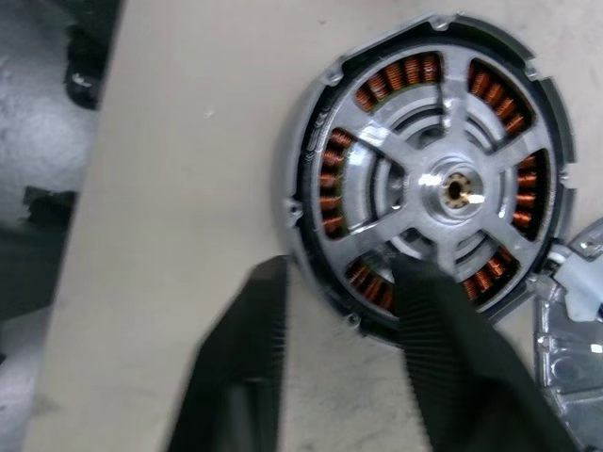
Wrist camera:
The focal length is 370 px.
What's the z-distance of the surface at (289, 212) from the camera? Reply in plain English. The depth of the surface at (289, 212) is 4.5 in.
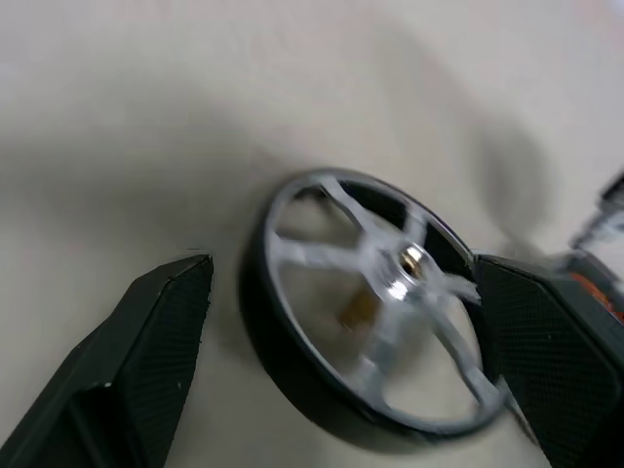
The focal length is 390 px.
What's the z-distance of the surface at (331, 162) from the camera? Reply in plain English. The depth of the surface at (331, 162) is 5.5 in.
